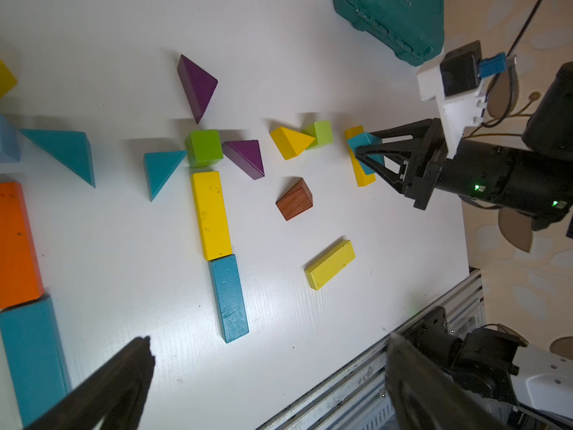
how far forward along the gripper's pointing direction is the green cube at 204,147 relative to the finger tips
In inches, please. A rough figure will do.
The forward offset of the green cube at 204,147 from the gripper's fingertips along the approach axis is 7 in.
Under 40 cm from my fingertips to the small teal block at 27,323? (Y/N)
Y
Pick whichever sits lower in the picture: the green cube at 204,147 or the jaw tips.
In the picture, the jaw tips appear lower than the green cube at 204,147.
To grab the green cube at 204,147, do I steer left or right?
For alignment with the green cube at 204,147, the direction of travel is left.
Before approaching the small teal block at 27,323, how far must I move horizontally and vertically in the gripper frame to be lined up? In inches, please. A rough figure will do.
To center the small teal block at 27,323 on the tool axis, the gripper moves 7 in left and 3 in down.
